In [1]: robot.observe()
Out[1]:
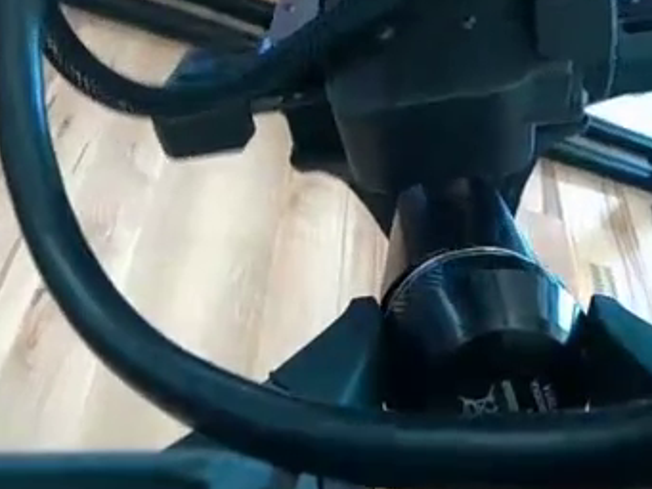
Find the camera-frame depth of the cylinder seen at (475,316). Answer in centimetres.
9.1 centimeters.
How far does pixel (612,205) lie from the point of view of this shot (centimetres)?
60.9 centimeters.
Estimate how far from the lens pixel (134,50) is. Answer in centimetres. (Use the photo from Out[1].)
50.7 centimeters.
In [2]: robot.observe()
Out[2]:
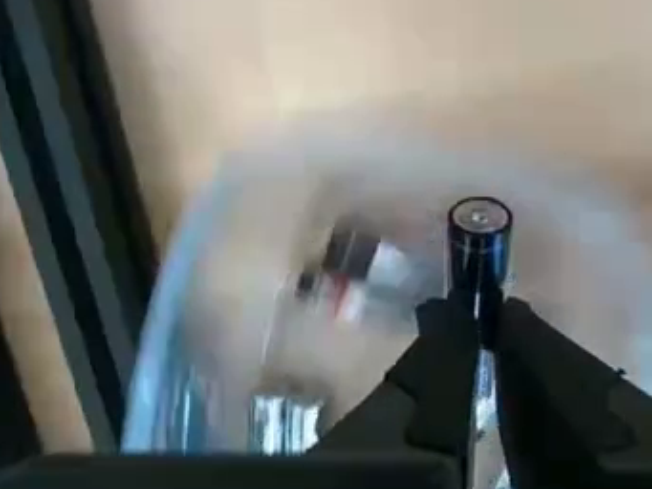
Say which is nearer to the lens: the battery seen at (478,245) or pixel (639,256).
The battery seen at (478,245).
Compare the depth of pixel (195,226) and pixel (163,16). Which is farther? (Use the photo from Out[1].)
Pixel (163,16).
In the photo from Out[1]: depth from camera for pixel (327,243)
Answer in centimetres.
47.6 centimeters.
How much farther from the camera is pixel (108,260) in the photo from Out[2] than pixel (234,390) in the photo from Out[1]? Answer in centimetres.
10.0 centimeters.
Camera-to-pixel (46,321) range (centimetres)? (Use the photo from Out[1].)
38.5 centimeters.
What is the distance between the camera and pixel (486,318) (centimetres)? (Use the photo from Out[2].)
9.5 centimeters.
